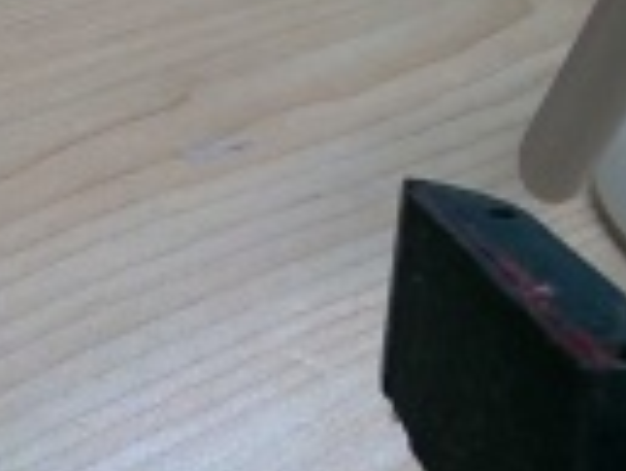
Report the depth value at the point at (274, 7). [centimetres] ~29.8 centimetres
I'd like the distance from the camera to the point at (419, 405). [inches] ~4.0 inches
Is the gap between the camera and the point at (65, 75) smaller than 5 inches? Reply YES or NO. NO
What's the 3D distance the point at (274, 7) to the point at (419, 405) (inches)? ~8.3 inches
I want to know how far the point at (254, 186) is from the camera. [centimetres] ~23.5 centimetres
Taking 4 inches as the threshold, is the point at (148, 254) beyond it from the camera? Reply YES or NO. YES
